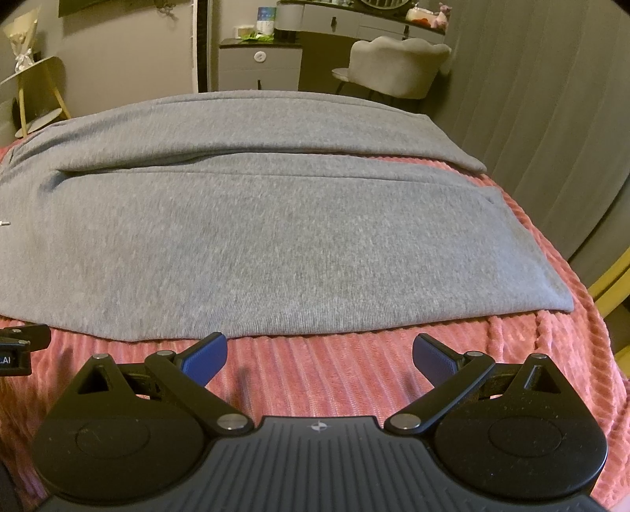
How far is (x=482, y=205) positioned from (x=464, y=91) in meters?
1.215

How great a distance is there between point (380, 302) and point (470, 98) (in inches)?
55.20

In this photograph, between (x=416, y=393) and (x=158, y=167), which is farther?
(x=158, y=167)

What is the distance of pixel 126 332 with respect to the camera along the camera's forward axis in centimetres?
19.0

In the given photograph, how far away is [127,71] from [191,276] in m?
1.910

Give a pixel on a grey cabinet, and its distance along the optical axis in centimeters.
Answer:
(258, 68), 116.8 centimeters

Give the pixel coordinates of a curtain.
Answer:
(551, 118)

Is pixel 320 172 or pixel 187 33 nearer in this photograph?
pixel 320 172

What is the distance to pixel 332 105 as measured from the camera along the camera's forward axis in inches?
19.78

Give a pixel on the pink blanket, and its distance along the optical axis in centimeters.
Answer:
[393,367], 20.4 centimeters

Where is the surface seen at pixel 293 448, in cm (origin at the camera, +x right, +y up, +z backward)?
(-0.5, -3.5, -5.0)

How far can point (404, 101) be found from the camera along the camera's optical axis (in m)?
1.350

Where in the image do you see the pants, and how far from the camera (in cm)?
(276, 243), 27.8 cm

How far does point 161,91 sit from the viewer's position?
1397 millimetres

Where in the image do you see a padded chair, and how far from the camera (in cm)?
(393, 66), 105.6 cm

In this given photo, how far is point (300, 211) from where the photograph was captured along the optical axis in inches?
11.92

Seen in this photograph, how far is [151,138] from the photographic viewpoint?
0.353 meters

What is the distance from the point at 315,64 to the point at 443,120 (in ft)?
2.430

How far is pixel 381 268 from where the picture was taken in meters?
0.265

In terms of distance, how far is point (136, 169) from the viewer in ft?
1.029

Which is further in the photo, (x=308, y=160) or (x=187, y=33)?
(x=187, y=33)

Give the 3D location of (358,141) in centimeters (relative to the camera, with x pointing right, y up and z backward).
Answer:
(5.9, 19.8, -42.8)
